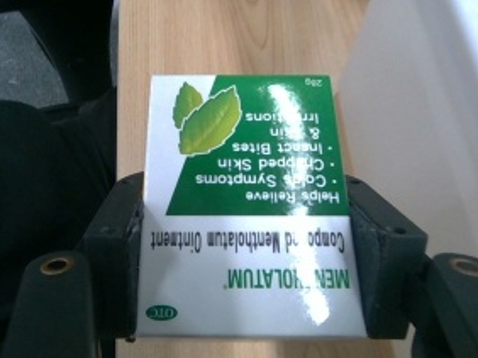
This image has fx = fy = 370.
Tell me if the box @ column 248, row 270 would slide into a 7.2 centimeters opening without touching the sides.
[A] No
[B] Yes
B
